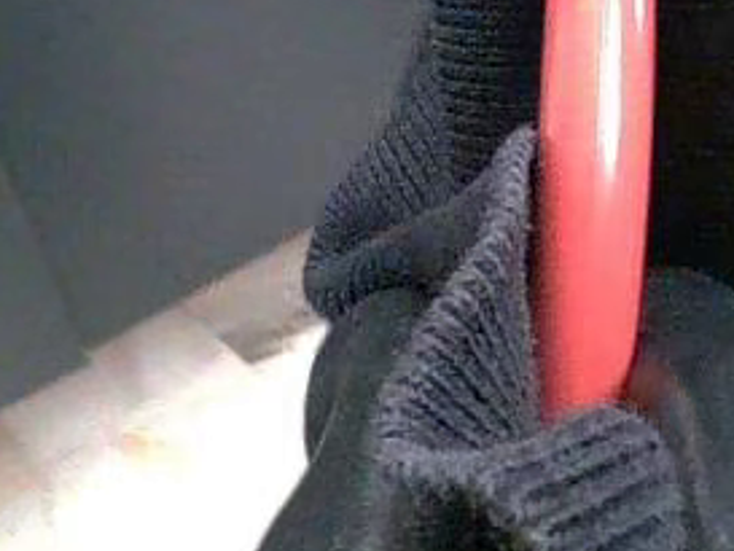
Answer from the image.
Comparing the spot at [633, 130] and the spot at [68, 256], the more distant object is the spot at [68, 256].
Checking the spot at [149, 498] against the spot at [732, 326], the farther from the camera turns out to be the spot at [149, 498].
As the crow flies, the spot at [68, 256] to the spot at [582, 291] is 77.5 centimetres.
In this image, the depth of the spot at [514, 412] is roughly 7.0 centimetres.
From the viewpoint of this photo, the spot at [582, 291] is 7.6 centimetres away.
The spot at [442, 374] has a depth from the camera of 6.5 centimetres.
